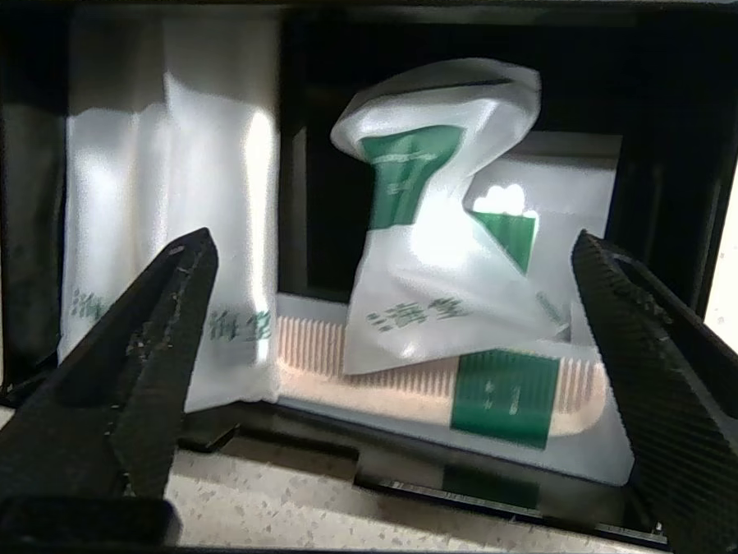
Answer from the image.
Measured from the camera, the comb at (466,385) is 154 mm away.
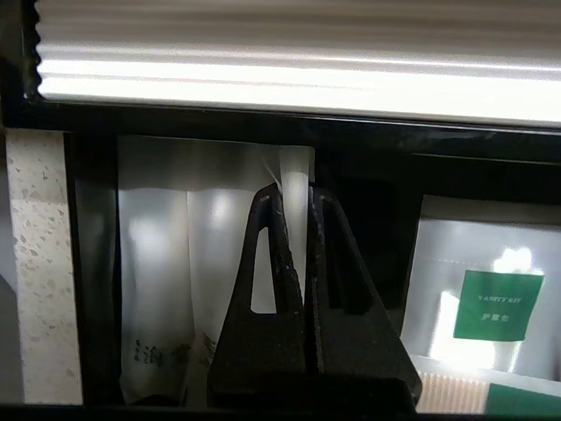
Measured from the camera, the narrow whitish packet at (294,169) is 118 mm away.
